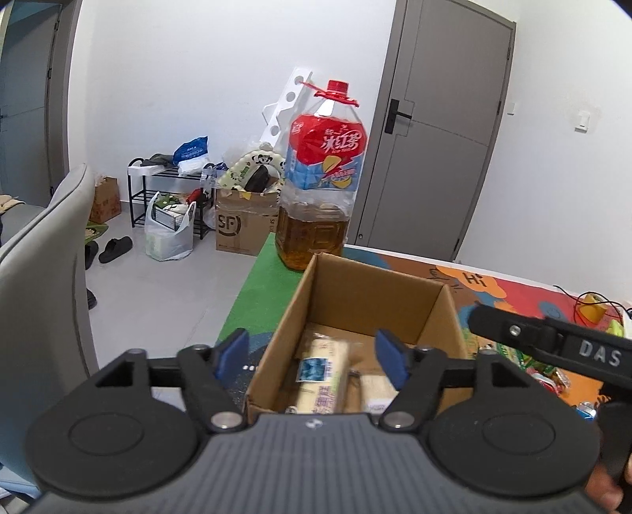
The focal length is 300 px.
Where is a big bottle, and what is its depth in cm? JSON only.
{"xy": [328, 136], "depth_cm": 37.3}
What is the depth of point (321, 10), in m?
1.319
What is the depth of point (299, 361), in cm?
29.7
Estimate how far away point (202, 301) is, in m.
1.425
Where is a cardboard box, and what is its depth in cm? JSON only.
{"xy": [247, 218], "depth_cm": 170.7}
